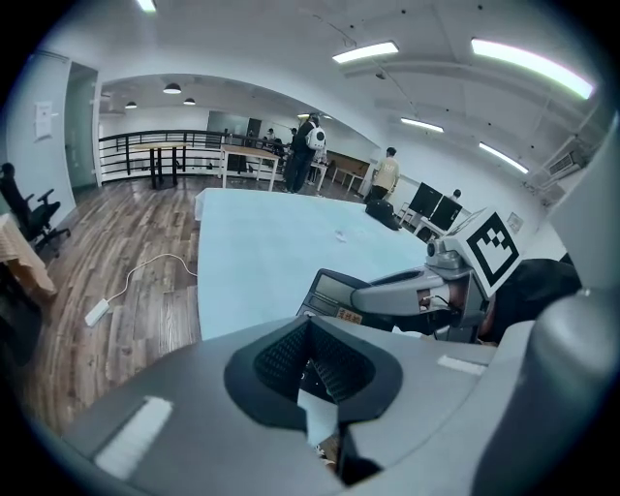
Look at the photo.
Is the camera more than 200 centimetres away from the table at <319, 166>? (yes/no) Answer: yes
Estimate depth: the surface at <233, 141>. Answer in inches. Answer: 124.8
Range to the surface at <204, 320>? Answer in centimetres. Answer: 17.1
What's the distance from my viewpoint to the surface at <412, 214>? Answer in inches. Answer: 171.9
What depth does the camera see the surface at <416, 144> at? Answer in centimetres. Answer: 359.3
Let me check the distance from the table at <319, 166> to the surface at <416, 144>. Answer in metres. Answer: 3.442
